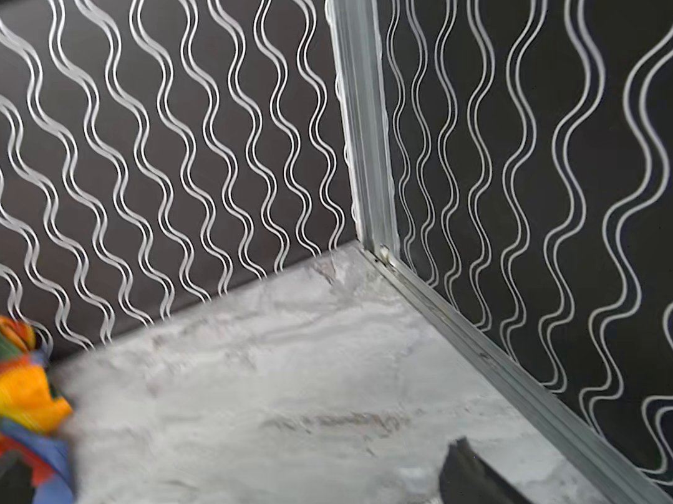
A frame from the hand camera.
Operator: distance from the spot at (359,91) to the spot at (116,474) (inches)? Digits only.
Robot: 17.4
Operator: Is the distance from the camera to the spot at (262,129) greater than the distance to the spot at (116,474)?
Robot: yes
Operator: Estimate depth: the spot at (221,297). Measure in inches. Digits only.
Robot: 20.7
